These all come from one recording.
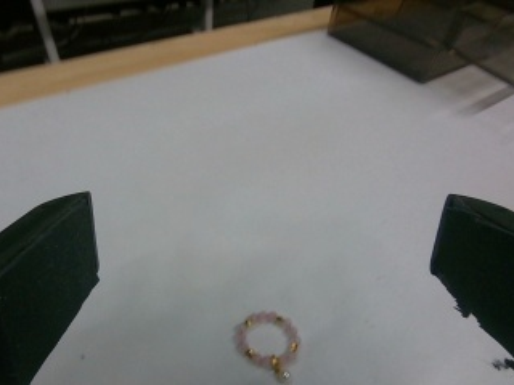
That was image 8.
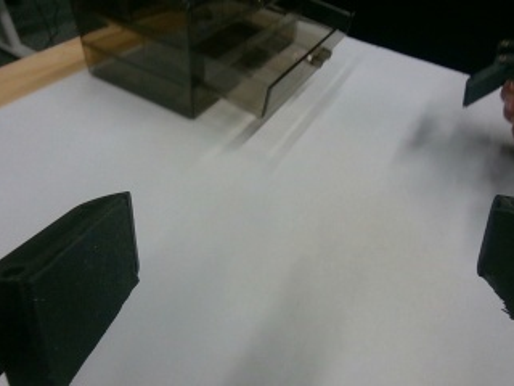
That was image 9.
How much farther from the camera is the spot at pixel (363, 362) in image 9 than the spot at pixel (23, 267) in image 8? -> 5.4 inches
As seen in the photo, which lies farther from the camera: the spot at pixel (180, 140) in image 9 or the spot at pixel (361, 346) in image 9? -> The spot at pixel (180, 140) in image 9
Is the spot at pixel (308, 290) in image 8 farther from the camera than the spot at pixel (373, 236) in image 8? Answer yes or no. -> No
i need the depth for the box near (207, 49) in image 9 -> About 11.9 inches
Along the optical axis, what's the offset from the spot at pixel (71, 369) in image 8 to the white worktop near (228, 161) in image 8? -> About 4.0 inches
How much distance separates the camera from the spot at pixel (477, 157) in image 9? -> About 13.6 inches
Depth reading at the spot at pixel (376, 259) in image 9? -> About 9.8 inches
